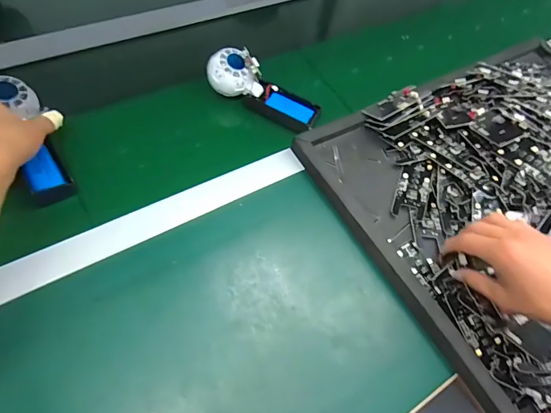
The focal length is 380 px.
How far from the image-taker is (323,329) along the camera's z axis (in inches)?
16.43

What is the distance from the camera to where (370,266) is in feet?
1.502

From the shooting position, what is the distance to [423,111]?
541 millimetres

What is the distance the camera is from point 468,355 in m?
0.398

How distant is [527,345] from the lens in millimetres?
391

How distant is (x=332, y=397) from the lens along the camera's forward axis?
389 mm

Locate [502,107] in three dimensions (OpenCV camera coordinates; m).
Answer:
(0.317, -0.138, 0.536)

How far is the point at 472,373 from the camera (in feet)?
1.284

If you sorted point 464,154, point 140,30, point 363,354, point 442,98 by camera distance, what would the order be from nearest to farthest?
1. point 363,354
2. point 464,154
3. point 442,98
4. point 140,30

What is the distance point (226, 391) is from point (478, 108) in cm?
48.3

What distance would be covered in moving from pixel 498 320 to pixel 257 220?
11.03 inches

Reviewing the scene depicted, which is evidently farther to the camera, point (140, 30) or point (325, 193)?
point (140, 30)

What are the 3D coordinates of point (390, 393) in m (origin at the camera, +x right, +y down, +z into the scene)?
(0.119, 0.193, 0.395)

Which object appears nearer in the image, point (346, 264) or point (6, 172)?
point (6, 172)

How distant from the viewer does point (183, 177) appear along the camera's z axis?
62.0 centimetres

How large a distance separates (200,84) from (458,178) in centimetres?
41.8

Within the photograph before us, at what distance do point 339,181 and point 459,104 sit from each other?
0.775ft

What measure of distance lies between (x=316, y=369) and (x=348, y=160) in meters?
0.266

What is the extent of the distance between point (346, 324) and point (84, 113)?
46.5cm

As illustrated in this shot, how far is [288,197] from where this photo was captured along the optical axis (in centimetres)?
48.9

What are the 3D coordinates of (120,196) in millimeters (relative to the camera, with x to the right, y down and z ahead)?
(-229, -15, 565)

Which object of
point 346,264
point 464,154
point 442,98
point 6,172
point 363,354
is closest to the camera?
point 6,172

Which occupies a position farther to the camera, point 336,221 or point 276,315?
point 336,221
